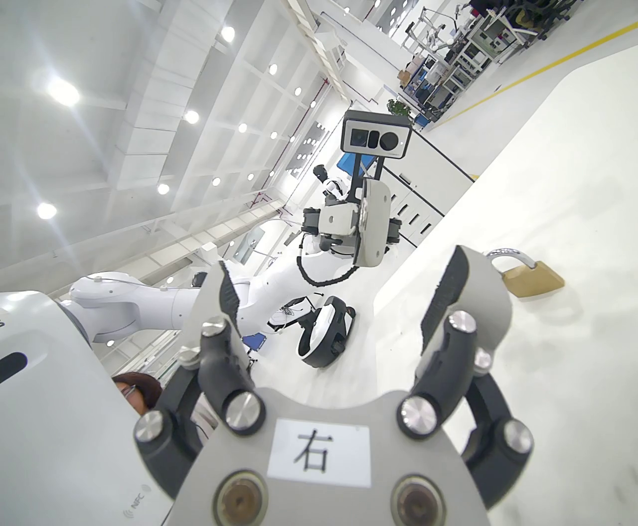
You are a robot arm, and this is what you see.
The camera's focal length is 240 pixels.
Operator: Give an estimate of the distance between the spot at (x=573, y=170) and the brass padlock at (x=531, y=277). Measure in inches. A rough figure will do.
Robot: 6in.
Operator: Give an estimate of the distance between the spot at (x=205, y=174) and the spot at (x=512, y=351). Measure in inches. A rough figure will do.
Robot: 202in.
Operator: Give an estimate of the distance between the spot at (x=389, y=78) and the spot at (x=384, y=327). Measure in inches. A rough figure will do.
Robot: 196in.
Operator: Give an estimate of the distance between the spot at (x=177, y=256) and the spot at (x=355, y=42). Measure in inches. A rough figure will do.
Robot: 200in.
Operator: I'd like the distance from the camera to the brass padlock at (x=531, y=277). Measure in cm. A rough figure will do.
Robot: 21cm.
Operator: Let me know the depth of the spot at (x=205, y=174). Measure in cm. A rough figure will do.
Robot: 445cm.
